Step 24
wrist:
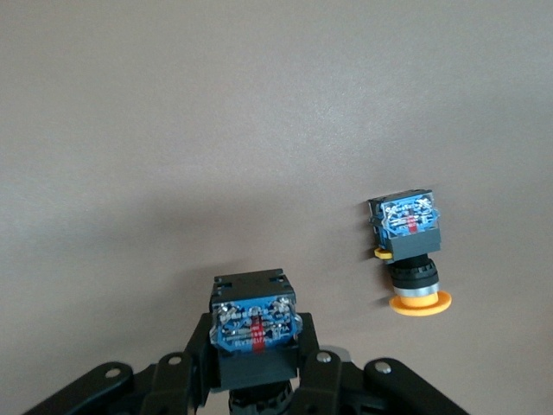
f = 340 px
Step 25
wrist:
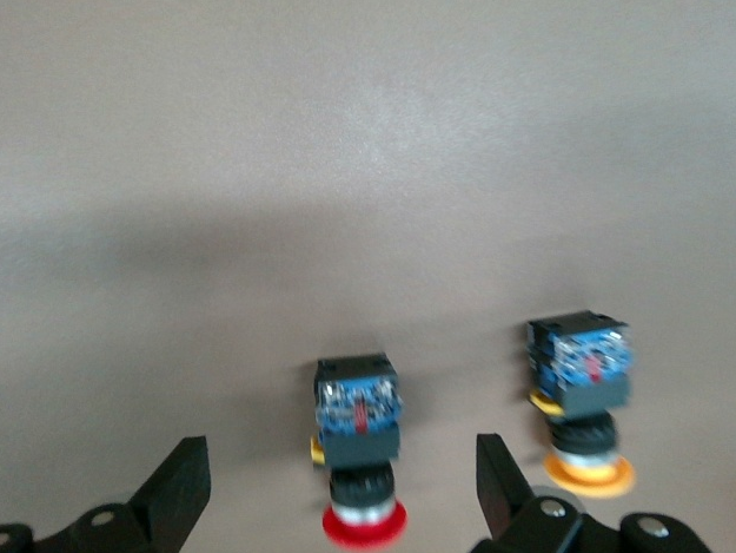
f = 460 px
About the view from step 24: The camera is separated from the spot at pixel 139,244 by 22.3 cm.
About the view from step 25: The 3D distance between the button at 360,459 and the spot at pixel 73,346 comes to 13.0 cm.
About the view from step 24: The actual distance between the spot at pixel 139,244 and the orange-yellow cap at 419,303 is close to 18.6 cm.
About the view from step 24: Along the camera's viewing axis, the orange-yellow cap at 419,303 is 20.9 cm out.
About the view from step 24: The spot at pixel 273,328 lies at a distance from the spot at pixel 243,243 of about 10.2 cm.
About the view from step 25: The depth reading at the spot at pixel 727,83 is 20.6 cm.
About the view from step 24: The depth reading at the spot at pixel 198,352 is 12.4 cm.
